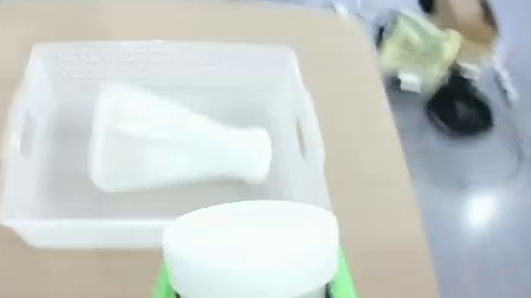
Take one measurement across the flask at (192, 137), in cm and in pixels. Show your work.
Real size ≈ 17.0 cm
Opposite edges: (92, 137), (270, 137)
Apparent size = 270 - 92 = 178 px
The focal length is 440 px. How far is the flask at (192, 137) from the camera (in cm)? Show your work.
Distance = focal length × real size / apparent size = 440 × 17.0 / 178 = 42.0 cm
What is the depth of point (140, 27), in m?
0.568
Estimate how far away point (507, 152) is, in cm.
178.0
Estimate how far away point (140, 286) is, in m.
0.384
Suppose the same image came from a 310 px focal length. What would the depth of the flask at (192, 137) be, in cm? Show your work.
Distance = focal length × real size / apparent size = 310 × 17.0 / 178 = 29.6 cm
